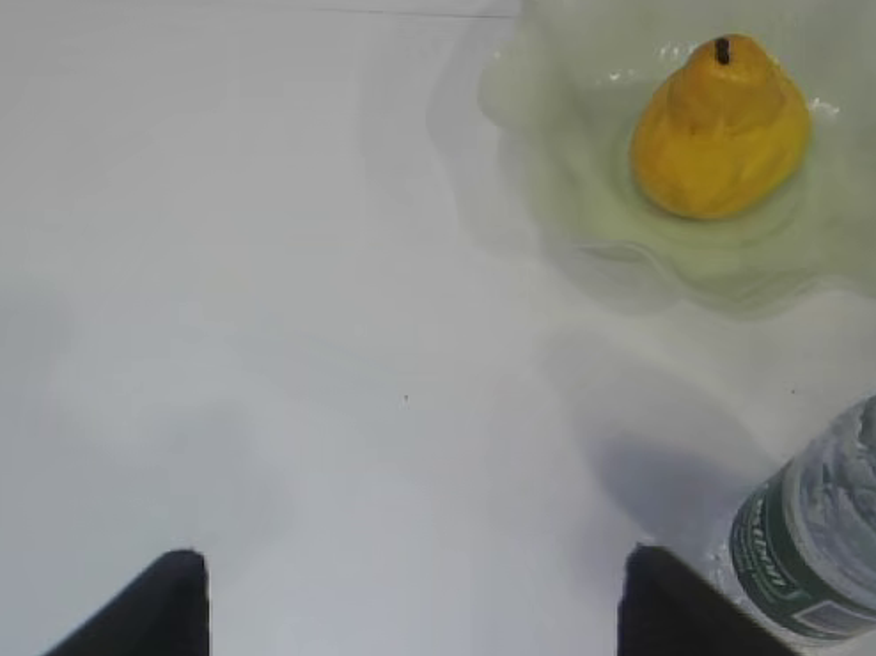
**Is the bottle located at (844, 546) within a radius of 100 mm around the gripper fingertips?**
no

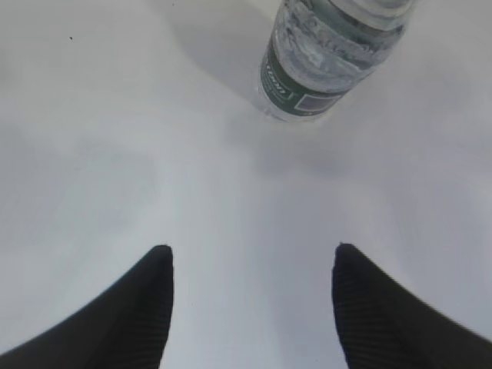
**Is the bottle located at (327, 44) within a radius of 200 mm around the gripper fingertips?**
yes

